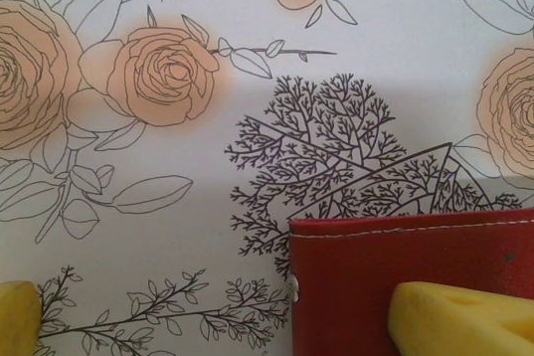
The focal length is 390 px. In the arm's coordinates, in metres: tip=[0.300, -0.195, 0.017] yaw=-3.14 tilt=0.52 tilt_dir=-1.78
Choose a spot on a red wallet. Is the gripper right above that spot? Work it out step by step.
Red wallet: at (350, 264)
Spot straight below the gripper: (228, 290)
Offset right in the image ≈ 0.028 m
Offset up in the image ≈ 0.008 m
Image right, in the arm's axes = (cos(yaw), sin(yaw)) = (cos(-3.14), sin(-3.14)) = (-1.000, -0.002)
Image up, in the arm's axes = (-sin(yaw), cos(yaw)) = (0.002, -1.000)
Move = offset right · image right + offset up · image up = 0.028 · (-1.000, -0.002) + 0.008 · (0.002, -1.000) = (-0.028, -0.008) m
Goal = tip + move = (0.300, -0.195) + (-0.028, -0.008) = (0.272, -0.203) m
Length of the move = √((-0.028)² + (-0.008)²) = 0.029 m
Lined up (within 0.02 m)? 0.029 ≥ 0.02, so no
